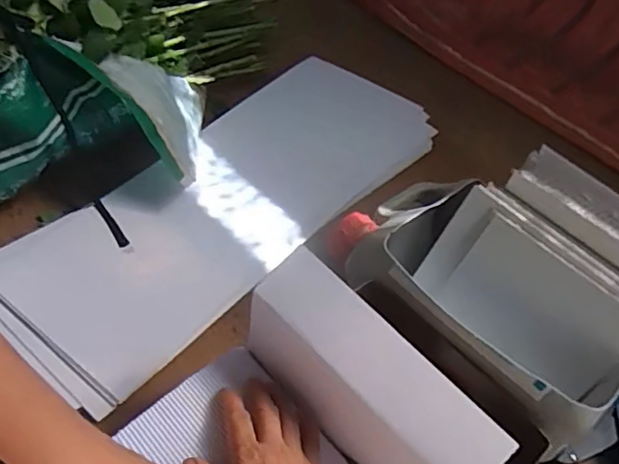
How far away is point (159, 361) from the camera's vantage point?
22.22 inches

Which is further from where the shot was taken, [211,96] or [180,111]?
[211,96]

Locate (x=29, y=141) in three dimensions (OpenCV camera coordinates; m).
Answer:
(-0.310, -0.100, 0.613)

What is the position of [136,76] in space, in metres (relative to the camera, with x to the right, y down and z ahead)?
(-0.212, -0.190, 0.683)

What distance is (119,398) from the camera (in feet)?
1.743

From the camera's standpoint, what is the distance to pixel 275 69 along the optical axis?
89.1 cm

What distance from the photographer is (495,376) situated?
1.605ft

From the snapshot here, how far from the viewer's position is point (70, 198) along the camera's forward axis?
28.12 inches

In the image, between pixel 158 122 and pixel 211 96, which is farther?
pixel 211 96

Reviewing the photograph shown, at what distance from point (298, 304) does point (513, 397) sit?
0.206 metres

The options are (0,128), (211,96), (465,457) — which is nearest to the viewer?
(465,457)

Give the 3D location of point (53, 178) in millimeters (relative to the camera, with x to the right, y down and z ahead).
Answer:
(-322, -67, 698)

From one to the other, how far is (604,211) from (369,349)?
0.931 ft

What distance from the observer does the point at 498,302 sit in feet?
1.756

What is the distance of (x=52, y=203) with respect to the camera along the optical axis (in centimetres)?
70.3

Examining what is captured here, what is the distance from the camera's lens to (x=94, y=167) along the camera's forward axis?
2.321 ft

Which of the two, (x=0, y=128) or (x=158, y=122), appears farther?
(x=158, y=122)

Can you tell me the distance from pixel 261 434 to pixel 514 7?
0.960m

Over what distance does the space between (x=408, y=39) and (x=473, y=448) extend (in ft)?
2.525

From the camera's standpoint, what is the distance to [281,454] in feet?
1.322

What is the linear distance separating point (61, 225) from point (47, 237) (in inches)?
0.98

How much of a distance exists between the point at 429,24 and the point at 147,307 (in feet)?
2.461

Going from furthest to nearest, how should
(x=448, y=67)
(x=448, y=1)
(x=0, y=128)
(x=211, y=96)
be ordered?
(x=448, y=1), (x=448, y=67), (x=211, y=96), (x=0, y=128)
